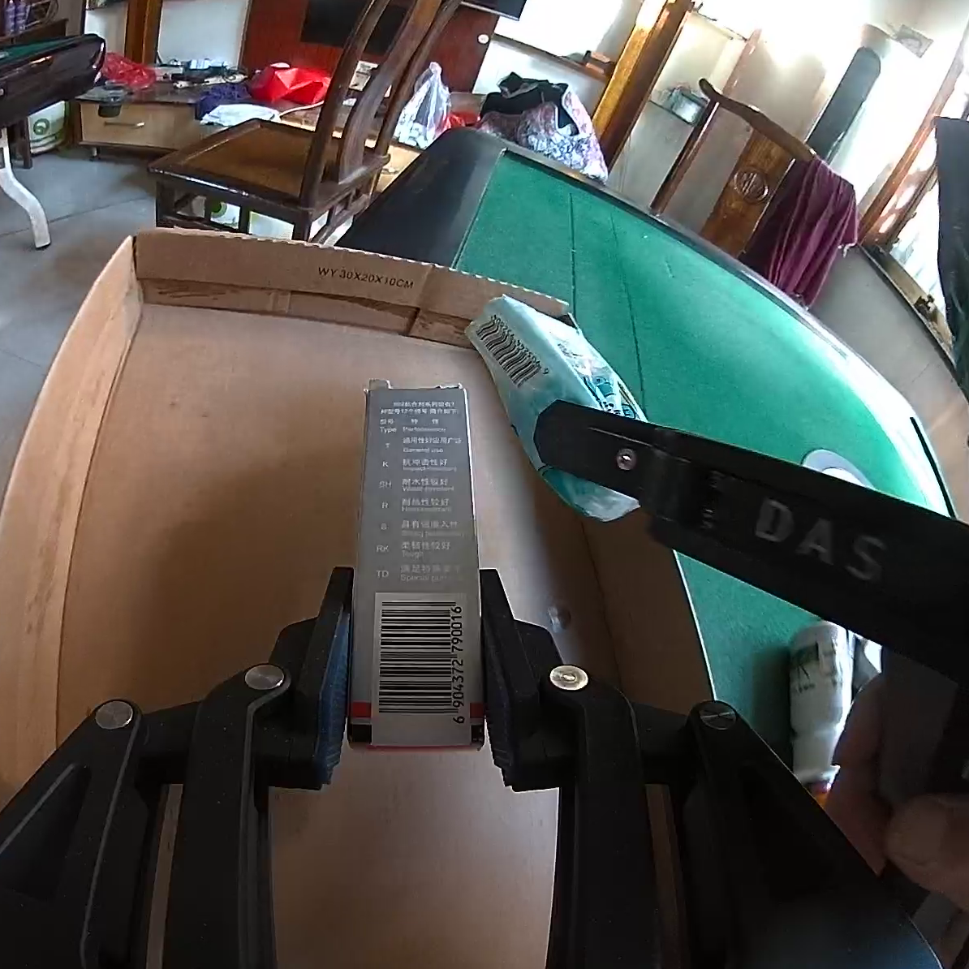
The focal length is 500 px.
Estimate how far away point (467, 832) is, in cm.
12.0
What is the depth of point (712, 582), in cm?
21.4
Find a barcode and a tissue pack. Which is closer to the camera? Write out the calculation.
Barcode: pixel (417, 656), depth ≈ 9.5 cm
Tissue pack: pixel (549, 392), depth ≈ 13.4 cm
Depths: 9.5 < 13.4
Closer to the camera: barcode
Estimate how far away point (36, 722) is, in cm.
8.9
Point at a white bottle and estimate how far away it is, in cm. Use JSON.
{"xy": [816, 692], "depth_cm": 16.1}
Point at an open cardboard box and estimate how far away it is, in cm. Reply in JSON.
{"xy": [94, 506], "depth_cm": 13.9}
